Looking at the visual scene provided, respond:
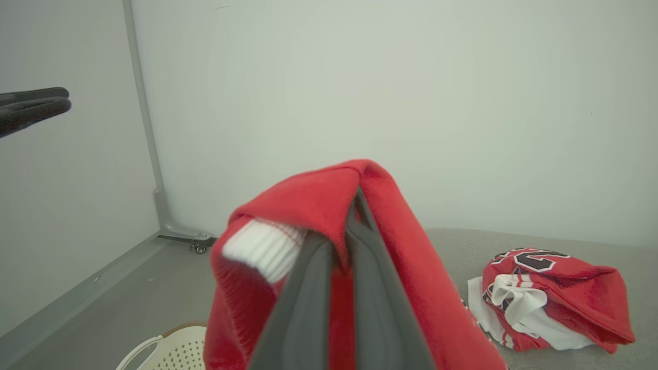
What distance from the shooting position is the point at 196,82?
0.86 meters

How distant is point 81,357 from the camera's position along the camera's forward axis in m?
0.65

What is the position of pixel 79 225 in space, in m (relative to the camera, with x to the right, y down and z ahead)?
(-0.771, 0.062, 0.759)

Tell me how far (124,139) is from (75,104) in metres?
0.19

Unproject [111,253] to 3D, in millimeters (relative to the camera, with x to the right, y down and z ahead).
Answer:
(-762, 167, 867)

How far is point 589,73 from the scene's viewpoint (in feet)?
1.93

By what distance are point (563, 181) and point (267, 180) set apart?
918 mm

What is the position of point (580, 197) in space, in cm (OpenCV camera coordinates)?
(71.3, -2.3, 70.8)

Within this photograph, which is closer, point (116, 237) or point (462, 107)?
point (462, 107)

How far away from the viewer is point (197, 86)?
865 mm

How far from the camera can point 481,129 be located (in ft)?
2.31

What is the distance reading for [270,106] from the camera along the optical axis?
2.715 ft

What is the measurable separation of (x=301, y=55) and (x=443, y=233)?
2.068 feet

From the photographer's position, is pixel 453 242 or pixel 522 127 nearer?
pixel 453 242

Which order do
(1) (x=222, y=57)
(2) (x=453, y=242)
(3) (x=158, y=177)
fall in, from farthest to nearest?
(3) (x=158, y=177) → (1) (x=222, y=57) → (2) (x=453, y=242)

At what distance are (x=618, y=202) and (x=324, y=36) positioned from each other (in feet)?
3.11

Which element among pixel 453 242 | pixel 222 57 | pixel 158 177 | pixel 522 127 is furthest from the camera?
pixel 158 177

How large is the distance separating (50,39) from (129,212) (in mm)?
554

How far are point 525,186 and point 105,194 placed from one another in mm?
1324

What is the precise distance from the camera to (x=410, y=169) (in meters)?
0.80

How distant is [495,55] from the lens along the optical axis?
62.5 cm

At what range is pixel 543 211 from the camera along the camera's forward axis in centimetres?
75.0

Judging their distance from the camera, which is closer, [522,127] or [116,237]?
[522,127]
